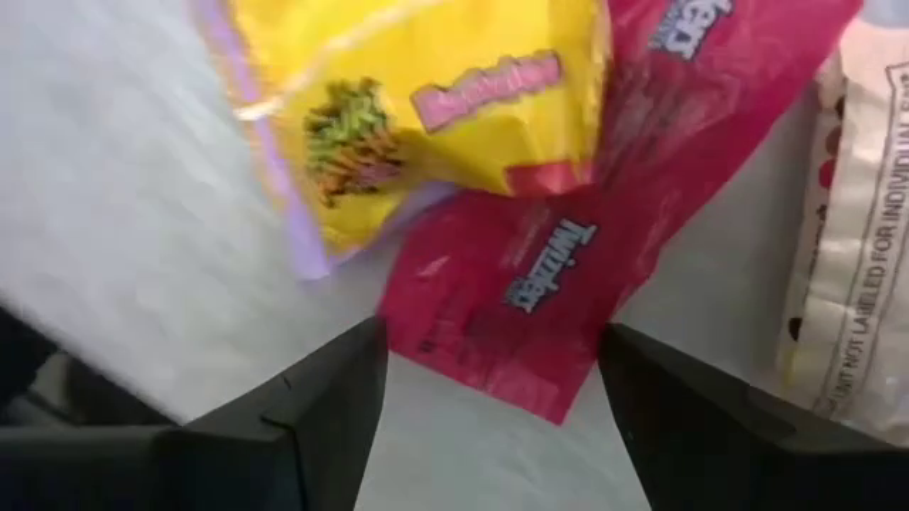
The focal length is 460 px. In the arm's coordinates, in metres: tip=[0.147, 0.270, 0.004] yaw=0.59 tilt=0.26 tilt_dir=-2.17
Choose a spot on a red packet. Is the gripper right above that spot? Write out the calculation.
Red packet: pixel (554, 286)
Going straight down, the gripper lands at: (499, 334)
Gap right in the picture: about 0.011 m
Gap up in the picture: about 0.015 m
Picture right, in the arm's axes = (cos(yaw), sin(yaw)) = (cos(0.59), sin(0.59)) = (0.831, 0.556)
Picture up, in the arm's axes = (-sin(yaw), cos(yaw)) = (-0.556, 0.831)
Move = gap right * picture right + gap up * picture up = 0.011 * (0.831, 0.556) + 0.015 * (-0.556, 0.831) = (0.001, 0.019) m
New position = tip + move = (0.147, 0.270) + (0.001, 0.019) = (0.148, 0.289) m
Distance to move = sqrt(0.001^2 + 0.019^2) = 0.019 m
Lined up (within 0.02 m)? 0.019 < 0.02, so yes
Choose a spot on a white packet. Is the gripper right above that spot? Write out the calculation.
White packet: pixel (867, 213)
Going straight down, the gripper lands at: (499, 334)
Gap right in the picture: about 0.062 m
Gap up in the picture: about 0.037 m
Picture right, in the arm's axes = (cos(yaw), sin(yaw)) = (cos(0.59), sin(0.59)) = (0.831, 0.556)
Picture up, in the arm's axes = (-sin(yaw), cos(yaw)) = (-0.556, 0.831)
Move = gap right * picture right + gap up * picture up = 0.062 * (0.831, 0.556) + 0.037 * (-0.556, 0.831) = (0.031, 0.065) m
New position = tip + move = (0.147, 0.270) + (0.031, 0.065) = (0.178, 0.335) m
Distance to move = sqrt(0.031^2 + 0.065^2) = 0.072 m
Lined up (within 0.02 m)? 0.072 >= 0.02, so no
